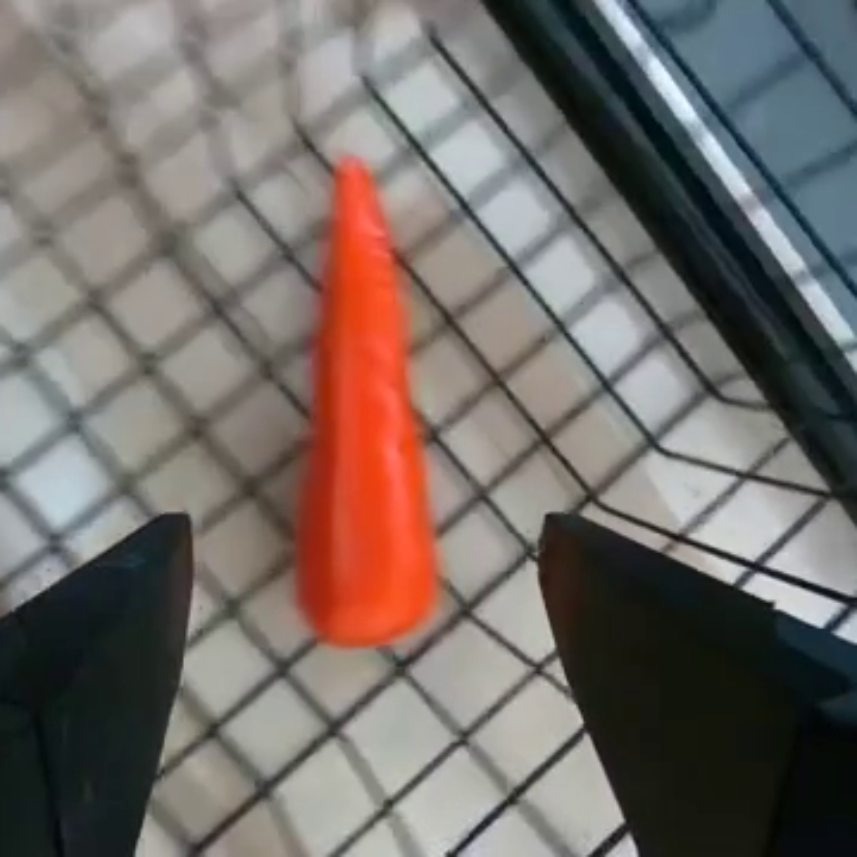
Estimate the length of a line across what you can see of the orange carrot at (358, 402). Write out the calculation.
Actual size ≈ 14.2 cm
Opposite edges: (345, 158), (372, 645)
Size in the image = √((372 - 345)² + (645 - 158)²) = 488 px
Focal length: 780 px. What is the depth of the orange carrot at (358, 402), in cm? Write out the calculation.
Distance = focal length × actual size / size in the image = 780 × 14.2 / 488 = 22.7 cm
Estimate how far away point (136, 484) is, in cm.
24.2
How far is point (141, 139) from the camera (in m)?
0.248
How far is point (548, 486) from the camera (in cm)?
25.9
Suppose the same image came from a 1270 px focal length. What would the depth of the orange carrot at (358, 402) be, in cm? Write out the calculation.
Distance = focal length × actual size / size in the image = 1270 × 14.2 / 488 = 37.0 cm
